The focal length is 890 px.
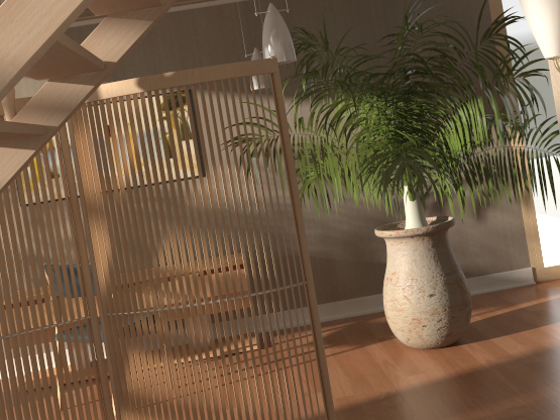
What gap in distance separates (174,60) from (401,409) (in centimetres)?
315

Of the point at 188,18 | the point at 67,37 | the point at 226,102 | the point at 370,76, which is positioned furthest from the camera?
the point at 188,18

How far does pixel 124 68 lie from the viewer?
249 inches

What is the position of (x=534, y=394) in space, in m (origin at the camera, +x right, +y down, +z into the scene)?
(1.18, 0.85, 4.22)

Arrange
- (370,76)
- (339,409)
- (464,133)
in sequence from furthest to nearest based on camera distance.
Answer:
(370,76) → (464,133) → (339,409)

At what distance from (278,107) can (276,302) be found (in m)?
3.61

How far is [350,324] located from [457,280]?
1268 millimetres

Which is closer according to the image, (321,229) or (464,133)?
(464,133)

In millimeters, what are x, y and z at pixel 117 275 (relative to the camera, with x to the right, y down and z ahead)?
(-555, 220, 3080)

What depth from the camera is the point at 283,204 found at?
648cm

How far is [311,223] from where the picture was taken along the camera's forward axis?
6.50m

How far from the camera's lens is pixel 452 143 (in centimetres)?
507

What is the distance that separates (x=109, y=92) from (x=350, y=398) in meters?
2.32

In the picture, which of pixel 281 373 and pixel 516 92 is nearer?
pixel 516 92

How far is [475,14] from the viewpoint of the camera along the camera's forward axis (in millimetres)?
6464

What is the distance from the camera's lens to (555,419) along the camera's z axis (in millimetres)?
3861

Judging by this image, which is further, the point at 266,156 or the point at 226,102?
the point at 266,156

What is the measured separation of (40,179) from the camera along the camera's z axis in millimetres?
3047

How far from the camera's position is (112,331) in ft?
10.3

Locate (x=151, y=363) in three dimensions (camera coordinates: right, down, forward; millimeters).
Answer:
(-434, 519, 3079)

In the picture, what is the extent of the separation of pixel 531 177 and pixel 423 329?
108cm

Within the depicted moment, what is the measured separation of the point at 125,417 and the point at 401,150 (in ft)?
7.91

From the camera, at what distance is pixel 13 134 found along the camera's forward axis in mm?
2447
